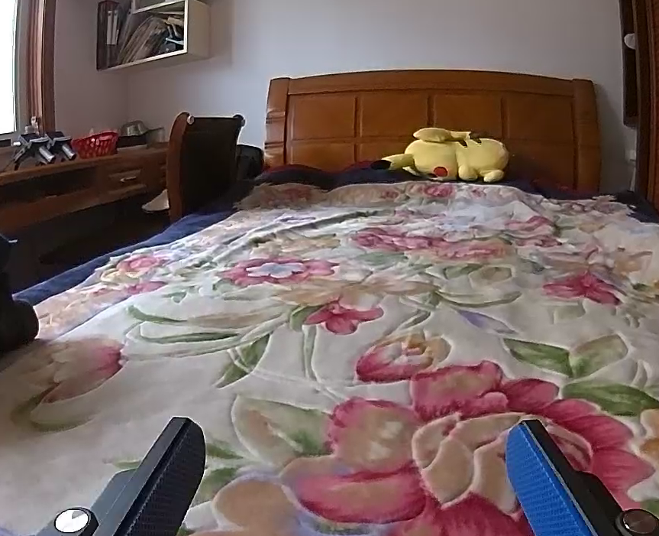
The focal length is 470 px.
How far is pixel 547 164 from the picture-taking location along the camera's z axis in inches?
67.24

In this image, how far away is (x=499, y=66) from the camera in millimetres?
1756

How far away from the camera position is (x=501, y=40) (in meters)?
1.720

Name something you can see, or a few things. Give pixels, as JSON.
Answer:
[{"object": "bed", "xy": [512, 316]}]

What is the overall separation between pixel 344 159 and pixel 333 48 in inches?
20.48

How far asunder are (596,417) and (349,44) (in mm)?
1960

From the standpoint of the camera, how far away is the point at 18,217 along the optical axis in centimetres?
122.2

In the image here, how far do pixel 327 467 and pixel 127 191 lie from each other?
1.749 m

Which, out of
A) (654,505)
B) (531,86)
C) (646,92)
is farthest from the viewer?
(531,86)

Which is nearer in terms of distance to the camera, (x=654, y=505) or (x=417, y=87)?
(x=654, y=505)

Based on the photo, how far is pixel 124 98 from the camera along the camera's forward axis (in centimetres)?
215.3

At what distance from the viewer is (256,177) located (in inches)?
77.32

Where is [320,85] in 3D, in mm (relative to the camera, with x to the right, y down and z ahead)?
(-46, -783, 1916)

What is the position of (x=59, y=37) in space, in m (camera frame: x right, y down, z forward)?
(-1.206, -1.039, 1.656)

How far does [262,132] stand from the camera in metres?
2.091

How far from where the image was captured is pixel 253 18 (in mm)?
1955

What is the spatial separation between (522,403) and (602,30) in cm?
199.3

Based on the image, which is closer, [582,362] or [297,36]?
[582,362]
